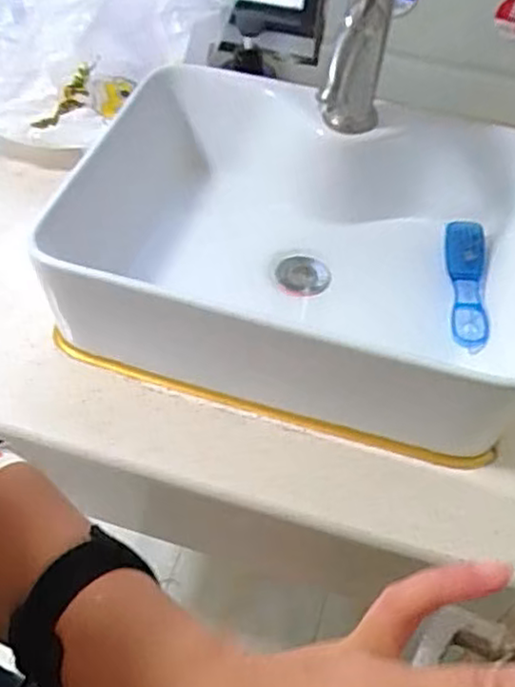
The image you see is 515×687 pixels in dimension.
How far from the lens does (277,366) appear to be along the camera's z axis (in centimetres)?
65.4

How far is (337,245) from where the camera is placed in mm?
871

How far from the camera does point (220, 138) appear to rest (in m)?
0.878

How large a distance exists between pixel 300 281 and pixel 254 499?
0.273 metres

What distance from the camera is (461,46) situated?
2.937 feet

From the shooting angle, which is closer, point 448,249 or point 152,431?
point 152,431

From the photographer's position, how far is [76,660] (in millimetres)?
265

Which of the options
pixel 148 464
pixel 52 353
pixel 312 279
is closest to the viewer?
pixel 148 464

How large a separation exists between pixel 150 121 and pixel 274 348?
1.230 ft

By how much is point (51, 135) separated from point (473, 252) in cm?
52.0

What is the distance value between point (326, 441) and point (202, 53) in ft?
1.795

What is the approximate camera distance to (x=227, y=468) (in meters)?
0.647

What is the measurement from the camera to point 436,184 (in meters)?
0.859

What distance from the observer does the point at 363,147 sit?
83.0cm

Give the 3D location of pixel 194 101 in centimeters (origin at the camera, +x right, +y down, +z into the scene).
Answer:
(-7.7, -28.8, 86.4)

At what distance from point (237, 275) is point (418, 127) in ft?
0.888

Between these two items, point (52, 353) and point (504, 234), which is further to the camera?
point (504, 234)

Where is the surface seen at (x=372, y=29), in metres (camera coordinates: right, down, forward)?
(0.105, -0.290, 0.687)

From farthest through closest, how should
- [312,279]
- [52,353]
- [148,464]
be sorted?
[312,279] → [52,353] → [148,464]

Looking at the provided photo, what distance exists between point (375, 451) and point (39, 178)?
552 mm

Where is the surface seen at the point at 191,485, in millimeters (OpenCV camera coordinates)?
(-61, 133, 638)

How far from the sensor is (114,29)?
2.776 ft

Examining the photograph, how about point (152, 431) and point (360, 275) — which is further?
point (360, 275)
